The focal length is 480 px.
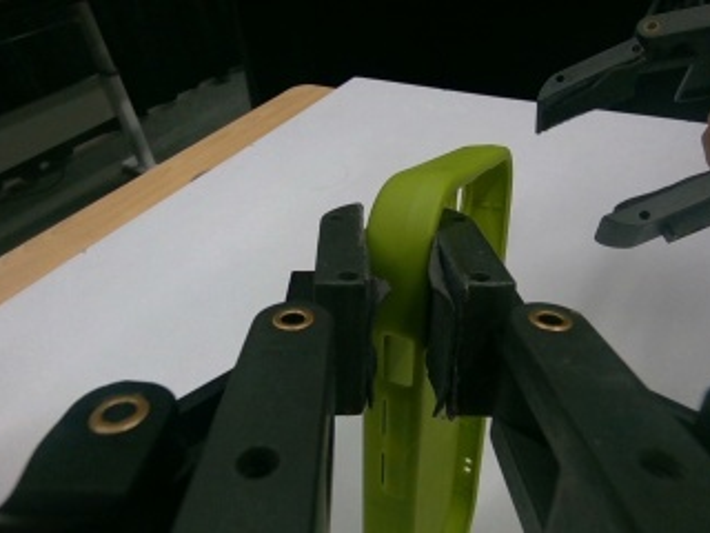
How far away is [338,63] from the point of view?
1.451 metres

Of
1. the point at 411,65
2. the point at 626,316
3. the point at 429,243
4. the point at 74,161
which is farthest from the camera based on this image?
the point at 74,161

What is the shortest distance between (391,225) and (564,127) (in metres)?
0.442

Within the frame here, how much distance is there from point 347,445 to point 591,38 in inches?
38.57

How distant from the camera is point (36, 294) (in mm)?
356

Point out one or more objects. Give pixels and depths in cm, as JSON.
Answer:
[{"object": "green phone case", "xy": [404, 243], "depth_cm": 9.9}]

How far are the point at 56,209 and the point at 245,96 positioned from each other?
1038 mm

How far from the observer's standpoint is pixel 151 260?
37.3 centimetres

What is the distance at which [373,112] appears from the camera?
0.537 m

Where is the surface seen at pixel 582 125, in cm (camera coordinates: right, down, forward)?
(22.5, -13.9, 47.2)

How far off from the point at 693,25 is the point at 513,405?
0.174m

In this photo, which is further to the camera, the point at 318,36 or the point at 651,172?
the point at 318,36

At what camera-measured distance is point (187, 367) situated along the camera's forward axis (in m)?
0.290

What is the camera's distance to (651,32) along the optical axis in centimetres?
17.6

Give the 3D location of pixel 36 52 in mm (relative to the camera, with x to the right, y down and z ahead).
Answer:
(-1091, -735, 1647)

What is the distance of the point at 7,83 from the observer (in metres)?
1.625

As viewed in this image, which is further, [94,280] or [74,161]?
[74,161]

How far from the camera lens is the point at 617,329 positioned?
11.01 inches
